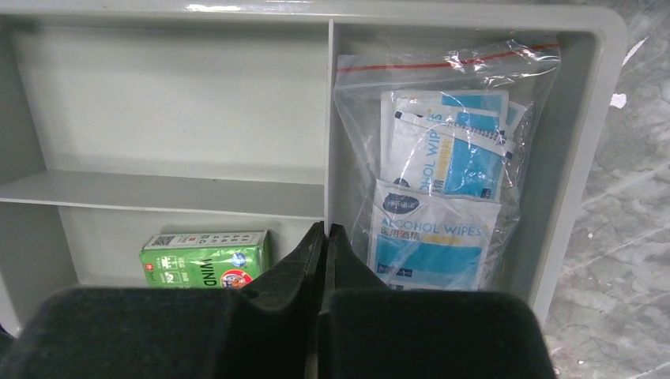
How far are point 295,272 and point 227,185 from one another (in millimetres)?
82

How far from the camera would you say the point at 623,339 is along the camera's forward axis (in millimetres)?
173

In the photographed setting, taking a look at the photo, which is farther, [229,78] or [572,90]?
[229,78]

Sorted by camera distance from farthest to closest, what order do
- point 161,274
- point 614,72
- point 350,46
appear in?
point 161,274
point 350,46
point 614,72

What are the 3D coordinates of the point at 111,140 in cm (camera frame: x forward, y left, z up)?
(15.8, 10.6, 2.2)

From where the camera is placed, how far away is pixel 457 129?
0.438 feet

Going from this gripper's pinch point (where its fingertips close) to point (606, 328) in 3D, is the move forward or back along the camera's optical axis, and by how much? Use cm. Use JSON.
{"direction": "forward", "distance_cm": 2.2}

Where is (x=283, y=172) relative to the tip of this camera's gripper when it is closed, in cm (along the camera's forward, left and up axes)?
(0.9, 2.1, 2.6)

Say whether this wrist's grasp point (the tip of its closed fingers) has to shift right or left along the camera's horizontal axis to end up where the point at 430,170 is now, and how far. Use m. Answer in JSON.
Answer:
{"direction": "right", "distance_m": 0.042}

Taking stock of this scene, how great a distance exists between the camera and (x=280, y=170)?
0.518 feet

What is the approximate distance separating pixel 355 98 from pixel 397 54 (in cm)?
2.3

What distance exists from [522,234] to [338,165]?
3.31 inches

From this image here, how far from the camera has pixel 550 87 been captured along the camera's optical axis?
5.11 inches

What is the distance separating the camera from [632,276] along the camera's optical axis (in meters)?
0.161

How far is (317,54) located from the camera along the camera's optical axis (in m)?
0.140

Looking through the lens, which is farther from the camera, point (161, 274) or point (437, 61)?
point (161, 274)

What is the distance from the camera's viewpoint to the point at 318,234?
0.124 metres

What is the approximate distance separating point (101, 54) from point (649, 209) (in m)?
0.248

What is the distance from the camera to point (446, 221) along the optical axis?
0.465 ft

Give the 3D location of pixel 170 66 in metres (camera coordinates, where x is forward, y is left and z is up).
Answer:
(0.145, 0.073, 0.052)

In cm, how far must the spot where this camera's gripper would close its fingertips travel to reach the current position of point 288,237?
2.8

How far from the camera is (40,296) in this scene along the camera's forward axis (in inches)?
6.59

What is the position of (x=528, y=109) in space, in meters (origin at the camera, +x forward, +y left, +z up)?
(0.134, -0.073, 0.031)

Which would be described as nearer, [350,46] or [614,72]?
[614,72]

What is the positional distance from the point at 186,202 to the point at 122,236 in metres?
0.061

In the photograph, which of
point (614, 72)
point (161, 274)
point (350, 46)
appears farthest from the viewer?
point (161, 274)

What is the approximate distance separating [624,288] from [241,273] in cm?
18.2
